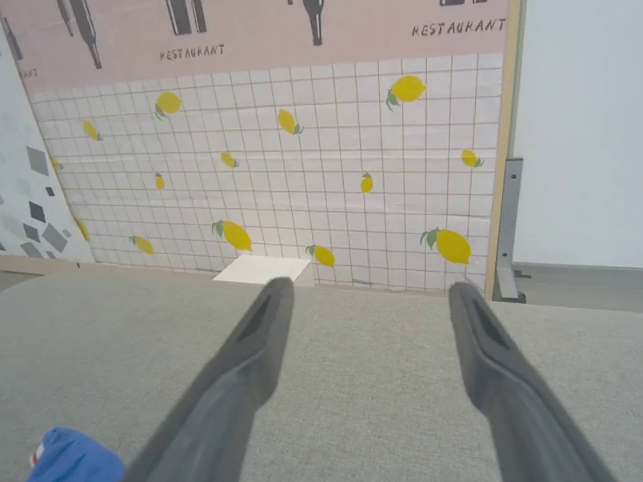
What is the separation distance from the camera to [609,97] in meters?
0.758

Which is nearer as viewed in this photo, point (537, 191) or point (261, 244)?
point (537, 191)

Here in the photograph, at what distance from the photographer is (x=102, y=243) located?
1247mm

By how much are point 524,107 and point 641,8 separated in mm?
258

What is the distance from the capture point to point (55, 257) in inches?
53.05

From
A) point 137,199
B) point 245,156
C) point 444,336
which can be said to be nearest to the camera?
point 444,336

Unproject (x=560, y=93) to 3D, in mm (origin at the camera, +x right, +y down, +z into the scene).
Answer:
(496, -309, 785)

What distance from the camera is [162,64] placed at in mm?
916

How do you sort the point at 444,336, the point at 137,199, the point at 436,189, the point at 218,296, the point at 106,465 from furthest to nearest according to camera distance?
1. the point at 137,199
2. the point at 436,189
3. the point at 218,296
4. the point at 444,336
5. the point at 106,465

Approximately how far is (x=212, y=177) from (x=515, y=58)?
70.9 centimetres

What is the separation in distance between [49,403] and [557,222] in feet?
3.230

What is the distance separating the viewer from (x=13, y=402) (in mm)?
353

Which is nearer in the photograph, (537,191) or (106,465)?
(106,465)

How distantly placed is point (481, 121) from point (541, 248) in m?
0.403

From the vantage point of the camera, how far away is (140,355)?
38.9 centimetres

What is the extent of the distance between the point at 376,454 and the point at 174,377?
0.190m

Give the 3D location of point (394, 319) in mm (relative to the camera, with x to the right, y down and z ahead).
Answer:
(75, 80, 395)

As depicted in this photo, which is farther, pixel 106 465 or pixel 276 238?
pixel 276 238

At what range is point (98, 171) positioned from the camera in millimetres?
1121

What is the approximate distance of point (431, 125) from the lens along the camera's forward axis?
2.499 ft

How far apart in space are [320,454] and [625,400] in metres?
0.236

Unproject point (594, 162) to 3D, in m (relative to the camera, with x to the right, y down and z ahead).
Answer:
(0.598, -0.173, 0.817)

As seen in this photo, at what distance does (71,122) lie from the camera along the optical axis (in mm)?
1079
